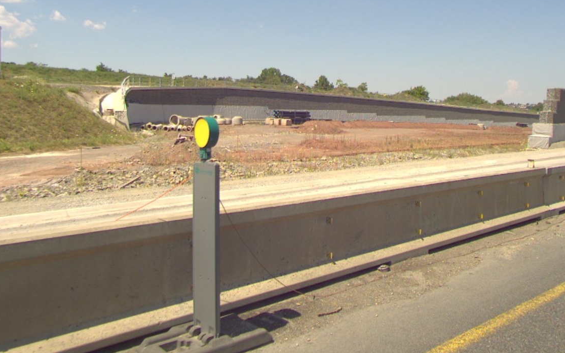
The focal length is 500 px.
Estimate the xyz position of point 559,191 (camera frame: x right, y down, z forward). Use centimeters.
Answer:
(470, 23, 871)

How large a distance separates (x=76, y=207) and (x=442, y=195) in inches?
236

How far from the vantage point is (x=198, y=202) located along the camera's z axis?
9482mm

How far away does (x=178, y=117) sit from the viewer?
55162 mm

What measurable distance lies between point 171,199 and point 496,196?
591 centimetres

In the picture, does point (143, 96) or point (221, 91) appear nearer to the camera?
point (143, 96)

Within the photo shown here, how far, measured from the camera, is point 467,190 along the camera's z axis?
659 cm

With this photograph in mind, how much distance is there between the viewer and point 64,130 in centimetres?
2810

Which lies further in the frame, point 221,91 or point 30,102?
point 221,91

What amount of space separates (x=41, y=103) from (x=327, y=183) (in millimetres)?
22482

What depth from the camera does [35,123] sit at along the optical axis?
2666 centimetres

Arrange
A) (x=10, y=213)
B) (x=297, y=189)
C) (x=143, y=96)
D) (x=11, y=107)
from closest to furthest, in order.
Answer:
(x=10, y=213), (x=297, y=189), (x=11, y=107), (x=143, y=96)

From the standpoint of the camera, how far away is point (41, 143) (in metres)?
24.3

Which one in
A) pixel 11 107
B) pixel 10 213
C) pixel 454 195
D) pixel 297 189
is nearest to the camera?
pixel 454 195

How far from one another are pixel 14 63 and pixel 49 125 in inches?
1450

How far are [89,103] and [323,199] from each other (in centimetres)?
3534

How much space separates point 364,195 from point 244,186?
2.77m

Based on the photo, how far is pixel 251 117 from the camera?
240 ft

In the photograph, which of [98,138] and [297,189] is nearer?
[297,189]

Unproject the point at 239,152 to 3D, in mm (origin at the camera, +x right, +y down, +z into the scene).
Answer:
(-2528, -1386, 29375)

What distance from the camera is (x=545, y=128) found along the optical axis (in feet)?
138

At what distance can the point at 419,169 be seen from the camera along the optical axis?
17.0 meters

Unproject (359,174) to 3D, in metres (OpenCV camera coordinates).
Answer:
(2.22, -0.07, 14.64)
